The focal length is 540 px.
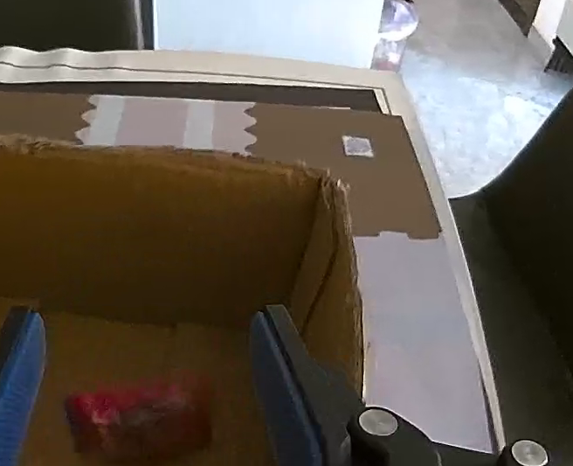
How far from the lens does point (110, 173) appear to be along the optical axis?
23.1cm

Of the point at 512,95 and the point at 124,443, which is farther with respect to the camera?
the point at 512,95

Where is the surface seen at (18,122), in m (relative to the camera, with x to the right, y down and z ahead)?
(-0.248, -0.102, 0.451)

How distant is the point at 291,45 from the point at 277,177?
1.240 m

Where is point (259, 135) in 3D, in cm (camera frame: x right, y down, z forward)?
(-2.3, -8.9, 48.7)

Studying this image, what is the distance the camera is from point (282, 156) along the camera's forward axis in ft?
1.542

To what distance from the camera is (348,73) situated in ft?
1.902

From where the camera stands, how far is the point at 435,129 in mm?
1810

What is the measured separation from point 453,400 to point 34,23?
0.637 meters

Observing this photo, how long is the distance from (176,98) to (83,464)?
35.8 cm

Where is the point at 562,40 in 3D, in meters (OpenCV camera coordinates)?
(1.277, -0.779, 2.071)

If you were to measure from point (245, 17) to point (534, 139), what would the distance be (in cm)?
87.6

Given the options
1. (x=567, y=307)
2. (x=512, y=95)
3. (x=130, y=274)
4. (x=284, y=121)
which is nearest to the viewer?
(x=130, y=274)

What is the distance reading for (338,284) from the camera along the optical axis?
0.218 metres

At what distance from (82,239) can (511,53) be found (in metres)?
2.529

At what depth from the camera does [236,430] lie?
11.72 inches

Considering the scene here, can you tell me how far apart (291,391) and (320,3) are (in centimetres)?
135.0

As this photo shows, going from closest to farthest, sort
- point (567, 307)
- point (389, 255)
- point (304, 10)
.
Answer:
point (389, 255) → point (567, 307) → point (304, 10)

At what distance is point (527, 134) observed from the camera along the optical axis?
1898 mm

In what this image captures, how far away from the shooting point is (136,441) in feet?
0.873

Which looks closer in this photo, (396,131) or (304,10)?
(396,131)

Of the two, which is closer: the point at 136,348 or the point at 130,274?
the point at 130,274

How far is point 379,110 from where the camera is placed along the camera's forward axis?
0.540 metres
